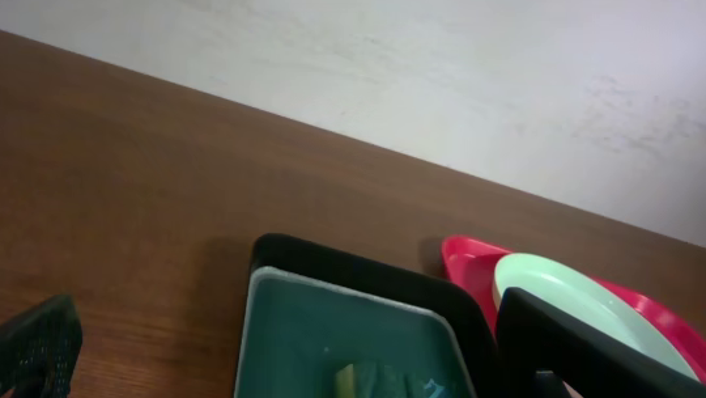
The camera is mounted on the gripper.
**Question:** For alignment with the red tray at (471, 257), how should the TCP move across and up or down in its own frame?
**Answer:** In the gripper frame, pointing the fingers straight at the red tray at (471, 257) calls for a shift of 20 centimetres right and 23 centimetres down.

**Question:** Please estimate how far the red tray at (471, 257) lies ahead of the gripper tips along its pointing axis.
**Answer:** Only counting the approach direction, the red tray at (471, 257) is forward of the fingertip plane by 30 centimetres.

